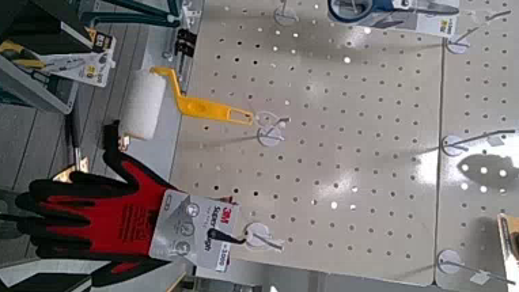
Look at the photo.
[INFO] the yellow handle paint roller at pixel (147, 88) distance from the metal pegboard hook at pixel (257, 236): 0.243 meters
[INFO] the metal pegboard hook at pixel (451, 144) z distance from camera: 0.445 meters
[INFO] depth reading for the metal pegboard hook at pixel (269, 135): 0.440 meters
